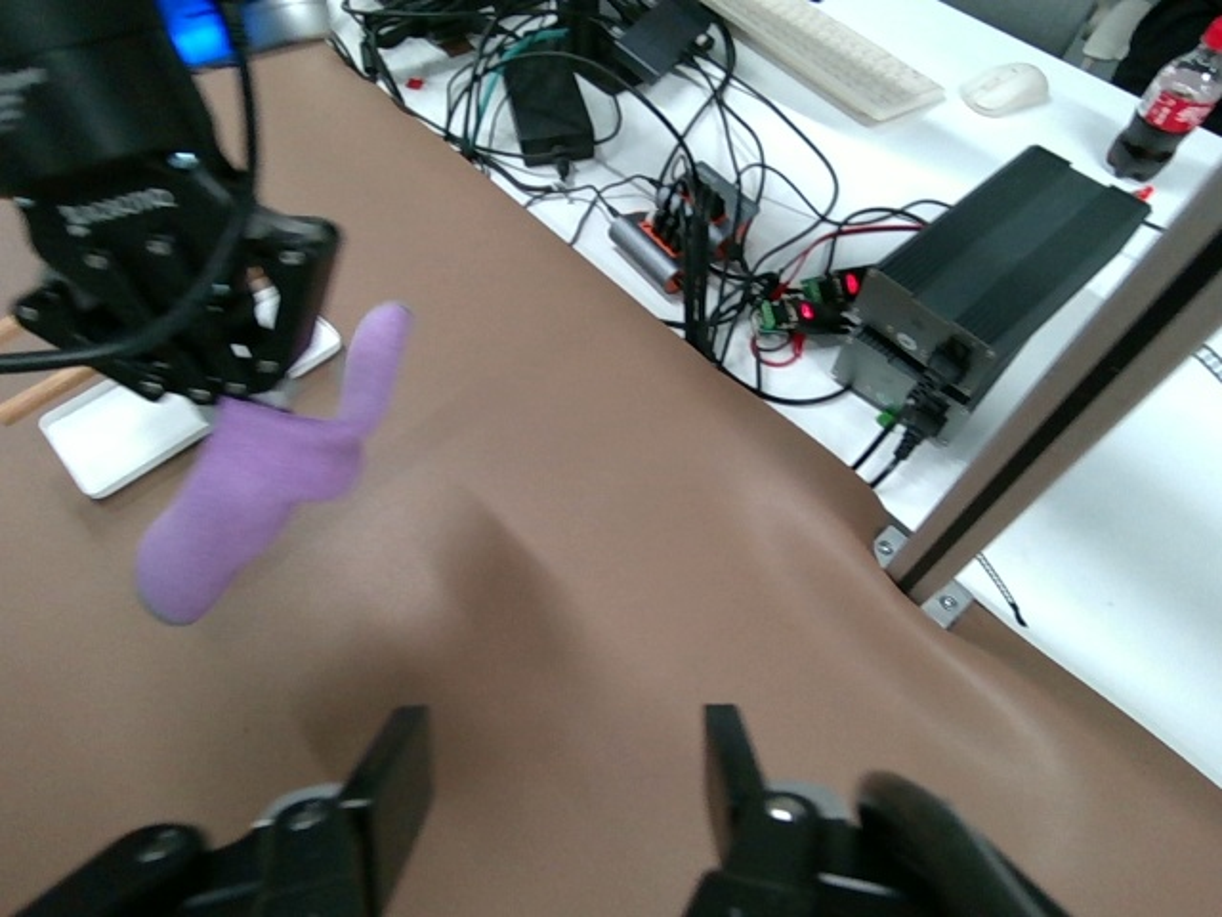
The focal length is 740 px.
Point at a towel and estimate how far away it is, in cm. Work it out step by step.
Location: (256, 497)
Edges: (136, 574), (405, 340)
Size in pixels = sqrt((405 - 136)^2 + (574 - 340)^2) = 357 px
True size: about 16.3 cm
Distance = focal length * true size / size in pixels = 740 * 16.3 / 357 = 33.8 cm
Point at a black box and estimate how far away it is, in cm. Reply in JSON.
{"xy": [1001, 247], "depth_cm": 58.7}
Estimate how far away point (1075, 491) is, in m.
0.604
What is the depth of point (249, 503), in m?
0.325
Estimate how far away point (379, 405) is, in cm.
35.9
